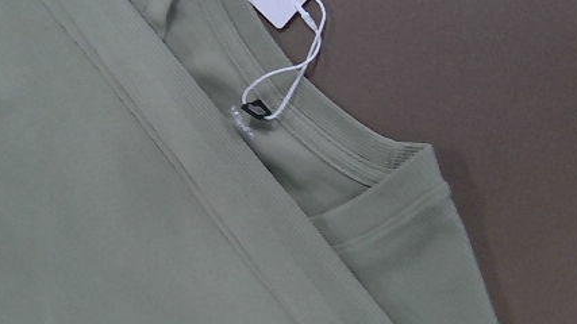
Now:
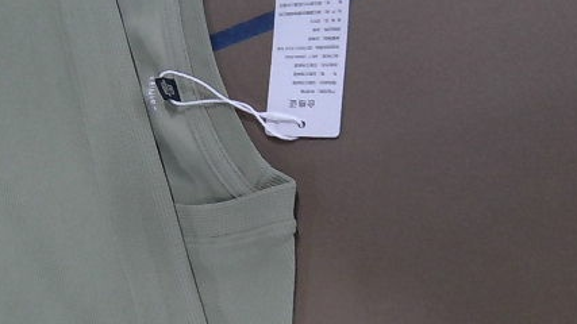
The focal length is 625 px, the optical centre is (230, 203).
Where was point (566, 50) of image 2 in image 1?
out of view
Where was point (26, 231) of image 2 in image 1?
out of view
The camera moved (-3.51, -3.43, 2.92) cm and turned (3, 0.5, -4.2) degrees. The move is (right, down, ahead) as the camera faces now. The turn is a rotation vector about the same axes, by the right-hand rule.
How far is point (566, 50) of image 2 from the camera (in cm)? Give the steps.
Same point in image 1: out of view, so can't triangulate
Depth by eye ≈ 28.2 cm
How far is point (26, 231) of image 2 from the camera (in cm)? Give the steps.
Same point in image 1: out of view, so can't triangulate
Depth by eye ≈ 39.0 cm
